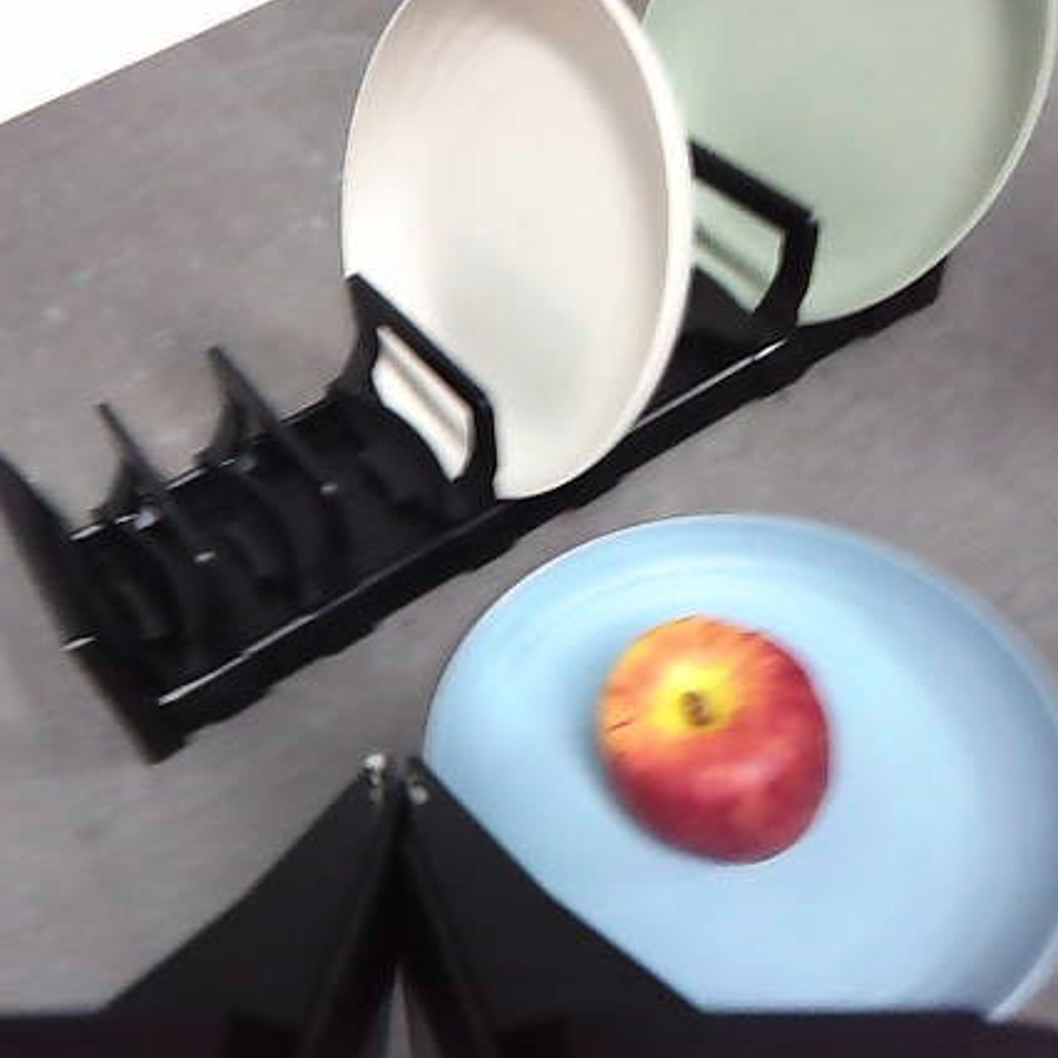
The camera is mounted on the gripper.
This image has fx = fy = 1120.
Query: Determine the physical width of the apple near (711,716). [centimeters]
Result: About 7.4 centimeters
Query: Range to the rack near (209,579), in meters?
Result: About 0.459 meters
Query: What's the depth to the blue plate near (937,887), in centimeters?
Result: About 34.7 centimeters
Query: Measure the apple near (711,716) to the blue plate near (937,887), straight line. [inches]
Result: About 3.3 inches
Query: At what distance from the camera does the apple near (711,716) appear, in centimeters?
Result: About 35.6 centimeters
